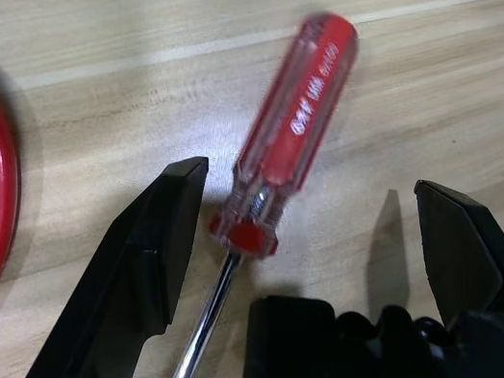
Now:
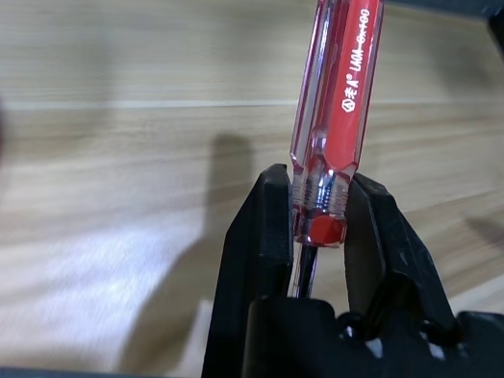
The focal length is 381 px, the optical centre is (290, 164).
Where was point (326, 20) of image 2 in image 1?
moved
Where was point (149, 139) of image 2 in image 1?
[202, 103]
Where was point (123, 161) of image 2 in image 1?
[173, 139]
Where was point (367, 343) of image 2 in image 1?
on the gripper
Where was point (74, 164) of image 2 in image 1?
[114, 153]
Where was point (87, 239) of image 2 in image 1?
hidden
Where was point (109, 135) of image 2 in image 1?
[150, 104]
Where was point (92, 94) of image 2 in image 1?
[120, 48]
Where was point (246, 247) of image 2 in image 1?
on the gripper
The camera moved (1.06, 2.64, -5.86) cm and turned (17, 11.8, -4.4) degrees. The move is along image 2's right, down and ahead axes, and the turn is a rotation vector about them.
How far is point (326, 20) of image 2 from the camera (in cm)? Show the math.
Match in image 1: it moved, so can't triangulate
Depth ~ 11.2 cm
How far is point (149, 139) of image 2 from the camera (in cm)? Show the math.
Match in image 1: (202, 103)
Lens distortion: small
With the camera's turn undone = (202, 103) rotated by (-17, -11.8, 4.4) degrees = (115, 207)
Disparity in y = 207 - 139 = 68 px
Pixels from centre = 207 - 164 = 43 px
Depth = (focal length * move down - pixels from centre * move ahead) / disparity = (381 * 2.64 - 43 * (-5.86)) / 68 = (1005.84 - (-251.98)) / 68 = 1257.82 / 68 = 18.5 cm
